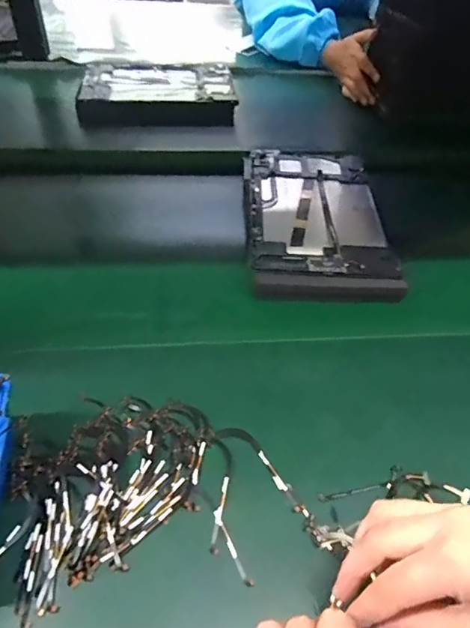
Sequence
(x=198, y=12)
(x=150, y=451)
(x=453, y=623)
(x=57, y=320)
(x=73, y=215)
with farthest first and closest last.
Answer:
(x=198, y=12)
(x=73, y=215)
(x=57, y=320)
(x=150, y=451)
(x=453, y=623)

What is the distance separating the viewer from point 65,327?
1.490 feet

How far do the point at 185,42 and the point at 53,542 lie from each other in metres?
1.17

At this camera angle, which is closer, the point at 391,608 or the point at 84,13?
the point at 391,608

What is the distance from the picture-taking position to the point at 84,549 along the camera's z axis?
304mm

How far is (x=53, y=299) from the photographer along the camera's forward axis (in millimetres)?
483

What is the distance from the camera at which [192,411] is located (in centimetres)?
38.0

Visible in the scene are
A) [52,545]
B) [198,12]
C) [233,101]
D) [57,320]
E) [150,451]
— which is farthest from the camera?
[198,12]

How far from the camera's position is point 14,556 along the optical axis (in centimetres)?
30.4

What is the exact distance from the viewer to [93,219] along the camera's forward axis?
622 millimetres

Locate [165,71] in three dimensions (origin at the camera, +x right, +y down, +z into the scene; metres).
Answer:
(-0.114, -0.398, 0.767)

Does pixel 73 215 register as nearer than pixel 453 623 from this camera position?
No

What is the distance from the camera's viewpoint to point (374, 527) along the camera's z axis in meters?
0.26

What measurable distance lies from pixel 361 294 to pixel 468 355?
4.54 inches

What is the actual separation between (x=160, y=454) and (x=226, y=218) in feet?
1.25

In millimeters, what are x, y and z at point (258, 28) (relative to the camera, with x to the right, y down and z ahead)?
(45, -540, 883)

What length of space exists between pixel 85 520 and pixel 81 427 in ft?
0.24

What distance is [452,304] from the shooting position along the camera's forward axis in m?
0.48

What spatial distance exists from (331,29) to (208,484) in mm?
824

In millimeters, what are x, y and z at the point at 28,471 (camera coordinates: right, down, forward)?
(-149, 113, 336)

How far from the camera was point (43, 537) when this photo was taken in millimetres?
307

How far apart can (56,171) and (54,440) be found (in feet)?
1.31
